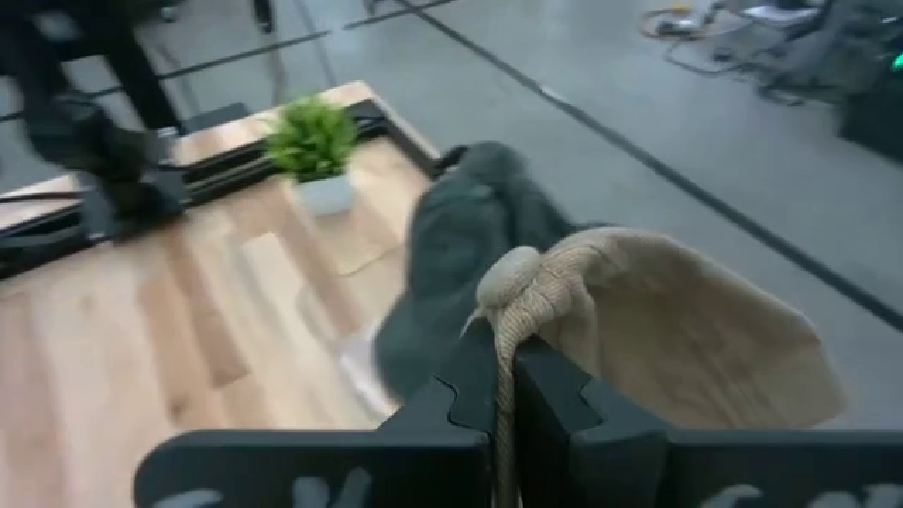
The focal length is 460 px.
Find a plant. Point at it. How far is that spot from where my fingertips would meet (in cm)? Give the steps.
Where the fingertips would meet: pixel (497, 334), depth ≈ 10.9 cm
Plant: pixel (312, 138), depth ≈ 52.5 cm
Forward = object depth − fingertip depth = 52.5 − 10.9 = 41.6 cm
Right of the fingertips ≈ -17.2 cm
Down from the fingertips ≈ -15.3 cm
Straight-line distance = √(forward² + right² + down²) = √(41.6² + (-17.2)² + (-15.3)²) = 47.5 cm
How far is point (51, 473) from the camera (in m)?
0.409
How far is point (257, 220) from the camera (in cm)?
61.7
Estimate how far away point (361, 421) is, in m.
0.442
